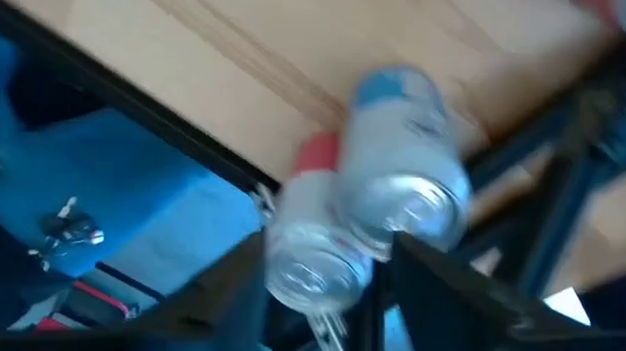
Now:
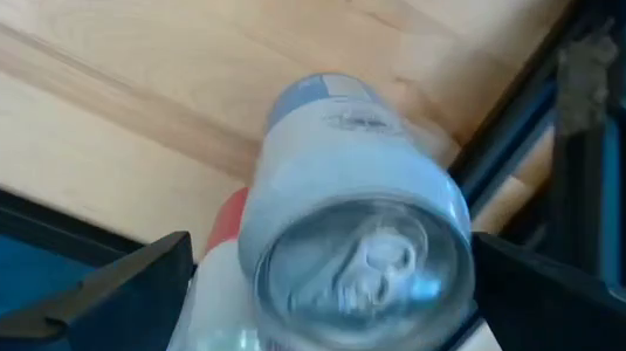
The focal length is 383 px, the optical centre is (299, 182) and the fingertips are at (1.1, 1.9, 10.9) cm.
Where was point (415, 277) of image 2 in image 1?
[429, 222]
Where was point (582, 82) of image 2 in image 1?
[583, 120]
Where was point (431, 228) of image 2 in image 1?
[443, 196]
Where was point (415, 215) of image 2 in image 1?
[436, 188]
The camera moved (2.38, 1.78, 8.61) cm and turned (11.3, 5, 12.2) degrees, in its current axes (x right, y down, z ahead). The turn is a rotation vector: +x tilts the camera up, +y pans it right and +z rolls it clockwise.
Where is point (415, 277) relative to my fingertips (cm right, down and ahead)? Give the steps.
Match in image 1: (429, 222)
Lens distortion: small
Without the rotation = (429, 222) rotated by (-11.3, -5, -12.2) degrees = (410, 273)
Parallax in x = 410 - 415 = -5 px, too small to triangulate
Estimated depth ~ 10.0 cm
Right of the camera = (x - centre x) * depth / focal length = (415 - 299) * 10.0 / 383 = 3.0 cm
Down from the camera = (y - centre y) * depth / focal length = (277 - 182) * 10.0 / 383 = 2.5 cm
Offset = (right, down, depth) - fingertips = (3.0, 2.5, 10.0) - (1.1, 1.9, 10.9) = (1.9, 0.6, -0.9) cm
Between the fingers? maybe
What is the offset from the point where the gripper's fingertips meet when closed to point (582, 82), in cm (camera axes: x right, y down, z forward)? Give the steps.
Match in image 1: (583, 120)
Lens distortion: small
Without the rotation = (583, 120) rotated by (-11.3, -5, -12.2) degrees = (518, 146)
Parallax in x = 518 - 582 = -64 px
Pixels from centre = 518 - 299 = 219 px
Depth = (focal length * move right - pixels from centre * move ahead) / parallax = (383 * 2.38 - 219 * 8.61) / (-64) = (911.54 - 1885.59) / (-64) = -974.05 / (-64) = 15.2 cm
Right of the camera = (x - centre x) * depth / focal length = (582 - 299) * 15.2 / 383 = 11.2 cm
Down from the camera = (y - centre y) * depth / focal length = (82 - 182) * 15.2 / 383 = -4.0 cm
Offset = (right, down, depth) - fingertips = (11.2, -4.0, 15.2) - (1.1, 1.9, 10.9) = (10.1, -5.9, 4.3) cm
Between the fingers? no
